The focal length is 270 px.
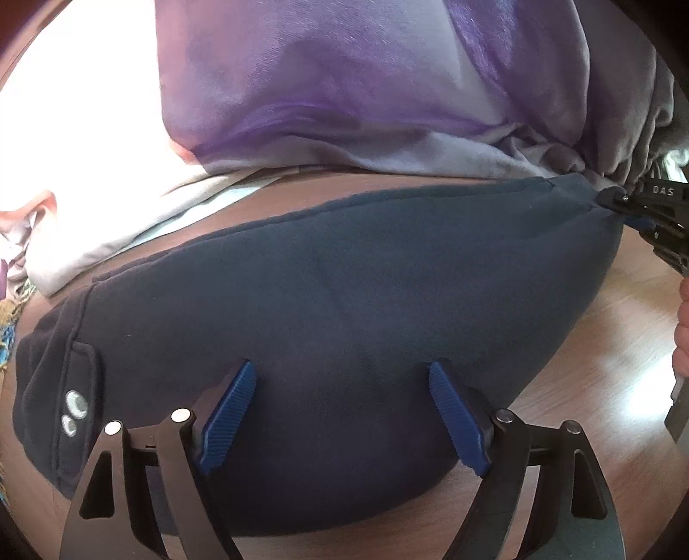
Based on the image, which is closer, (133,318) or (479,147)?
(133,318)

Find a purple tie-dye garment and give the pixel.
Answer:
(345, 86)

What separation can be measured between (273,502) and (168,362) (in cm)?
9.2

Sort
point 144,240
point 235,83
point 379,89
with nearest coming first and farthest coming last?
1. point 235,83
2. point 379,89
3. point 144,240

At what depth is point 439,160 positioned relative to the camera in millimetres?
243

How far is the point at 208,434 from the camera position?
6.3cm

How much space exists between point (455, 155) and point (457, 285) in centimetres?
17.8

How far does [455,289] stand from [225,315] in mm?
131

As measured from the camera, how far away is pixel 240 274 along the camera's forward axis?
149mm

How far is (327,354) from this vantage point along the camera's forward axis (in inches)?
4.97

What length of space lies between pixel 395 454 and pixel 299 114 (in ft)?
0.919

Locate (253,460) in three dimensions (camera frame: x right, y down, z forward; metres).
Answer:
(-0.041, 0.078, 0.099)

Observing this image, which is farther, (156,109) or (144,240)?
(144,240)

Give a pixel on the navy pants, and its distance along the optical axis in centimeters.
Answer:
[345,302], 14.1 centimeters

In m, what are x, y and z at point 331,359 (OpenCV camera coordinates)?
(-0.005, 0.033, 0.125)

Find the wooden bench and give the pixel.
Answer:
(603, 345)

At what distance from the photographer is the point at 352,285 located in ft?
0.480

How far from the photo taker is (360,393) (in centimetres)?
11.7

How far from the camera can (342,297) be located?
142mm

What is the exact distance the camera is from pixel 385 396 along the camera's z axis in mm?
116
